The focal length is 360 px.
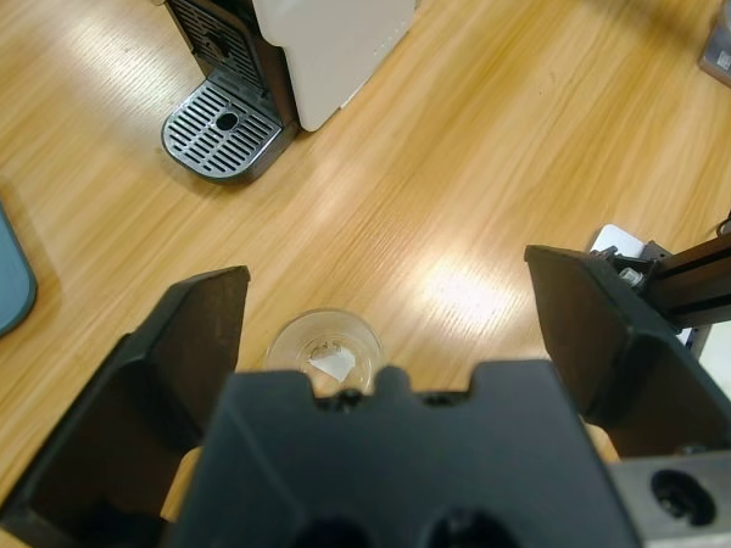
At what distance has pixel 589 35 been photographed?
0.404 meters

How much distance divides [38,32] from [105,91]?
0.112 meters

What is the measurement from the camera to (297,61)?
26.6 cm

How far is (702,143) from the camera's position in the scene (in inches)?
14.58

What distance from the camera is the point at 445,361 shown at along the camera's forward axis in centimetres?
29.7

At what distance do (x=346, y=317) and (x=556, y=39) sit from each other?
400 mm

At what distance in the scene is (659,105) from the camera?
382 millimetres

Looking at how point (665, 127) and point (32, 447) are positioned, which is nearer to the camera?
point (32, 447)

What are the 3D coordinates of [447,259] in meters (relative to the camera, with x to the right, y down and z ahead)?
(0.074, -0.013, 0.323)

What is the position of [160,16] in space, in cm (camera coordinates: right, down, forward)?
(-20.7, -25.9, 38.2)

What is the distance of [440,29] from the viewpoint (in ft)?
1.298

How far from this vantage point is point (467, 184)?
1.131 feet

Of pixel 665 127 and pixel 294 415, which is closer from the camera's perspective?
pixel 294 415

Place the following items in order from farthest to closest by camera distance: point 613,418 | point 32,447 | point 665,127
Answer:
point 665,127
point 32,447
point 613,418

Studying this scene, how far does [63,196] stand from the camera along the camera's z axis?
12.78 inches

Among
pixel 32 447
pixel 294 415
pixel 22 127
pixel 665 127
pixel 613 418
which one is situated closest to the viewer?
pixel 294 415

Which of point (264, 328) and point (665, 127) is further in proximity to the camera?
point (665, 127)

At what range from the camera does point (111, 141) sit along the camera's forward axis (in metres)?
0.341

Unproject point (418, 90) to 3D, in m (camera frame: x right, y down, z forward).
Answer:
(0.054, -0.184, 0.372)

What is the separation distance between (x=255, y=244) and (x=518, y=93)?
0.306 metres

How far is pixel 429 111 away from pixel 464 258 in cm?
15.6

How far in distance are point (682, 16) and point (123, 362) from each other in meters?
0.649

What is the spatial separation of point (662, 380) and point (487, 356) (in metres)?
0.242
